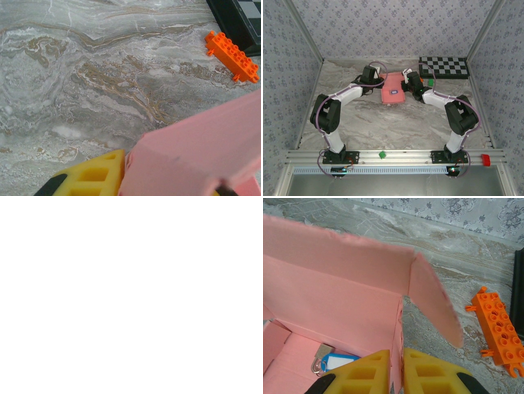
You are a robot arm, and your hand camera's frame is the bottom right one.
Prompt: Estimate the distance between the camera and the spot at (309, 360). (in metres) Answer in JSON.
Response: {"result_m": 0.188}

Prompt: Estimate the distance between the camera and the orange studded brick located at (499, 328). (in metres) Answer in JSON.
Response: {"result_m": 0.202}

Prompt: Estimate the distance between the camera and the spot at (477, 276). (in metres) Answer in JSON.
Response: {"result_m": 0.272}

